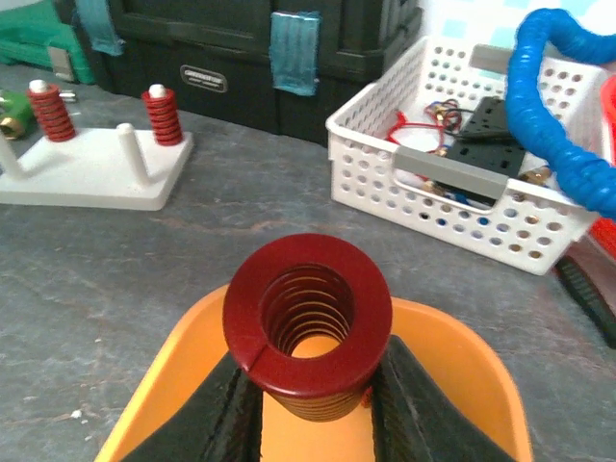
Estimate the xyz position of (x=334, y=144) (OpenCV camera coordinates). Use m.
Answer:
(0.024, -0.068, 0.304)

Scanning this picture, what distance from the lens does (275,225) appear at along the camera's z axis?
0.329 meters

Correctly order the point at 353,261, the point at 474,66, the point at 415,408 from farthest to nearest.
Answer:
the point at 474,66
the point at 353,261
the point at 415,408

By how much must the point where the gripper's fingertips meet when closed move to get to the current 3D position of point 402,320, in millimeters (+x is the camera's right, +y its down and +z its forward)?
(50, 14, 100)

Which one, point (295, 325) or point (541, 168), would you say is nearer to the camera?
point (295, 325)

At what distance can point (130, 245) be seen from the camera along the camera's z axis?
0.308m

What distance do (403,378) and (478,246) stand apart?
260 millimetres

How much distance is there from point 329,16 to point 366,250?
202mm

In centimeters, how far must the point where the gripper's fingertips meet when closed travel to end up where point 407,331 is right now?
11.7

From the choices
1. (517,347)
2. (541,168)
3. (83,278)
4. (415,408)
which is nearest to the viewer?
(415,408)

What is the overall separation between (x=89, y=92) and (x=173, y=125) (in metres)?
0.224

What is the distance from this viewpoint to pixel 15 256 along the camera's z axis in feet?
0.973

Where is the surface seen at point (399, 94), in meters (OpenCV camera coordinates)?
(0.111, -0.158, 0.438)

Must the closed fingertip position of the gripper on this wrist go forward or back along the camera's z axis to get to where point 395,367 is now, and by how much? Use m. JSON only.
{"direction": "back", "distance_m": 0.022}

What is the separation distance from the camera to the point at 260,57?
1.201 feet

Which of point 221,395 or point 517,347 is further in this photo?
point 517,347

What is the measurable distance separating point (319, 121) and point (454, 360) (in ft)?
0.932

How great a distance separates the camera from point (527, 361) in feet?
0.789

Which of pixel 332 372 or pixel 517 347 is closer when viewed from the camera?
pixel 332 372

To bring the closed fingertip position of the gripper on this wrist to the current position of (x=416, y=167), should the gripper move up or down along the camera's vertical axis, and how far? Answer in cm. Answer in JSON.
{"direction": "up", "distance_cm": 7.7}

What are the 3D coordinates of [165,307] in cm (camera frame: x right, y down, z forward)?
(-10.0, 5.6, 26.6)

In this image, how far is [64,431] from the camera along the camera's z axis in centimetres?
20.5

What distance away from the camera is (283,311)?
90mm

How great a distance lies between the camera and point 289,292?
8.6 cm

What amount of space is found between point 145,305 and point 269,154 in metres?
0.211

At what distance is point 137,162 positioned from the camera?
0.323 meters

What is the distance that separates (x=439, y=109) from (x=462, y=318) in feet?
0.996
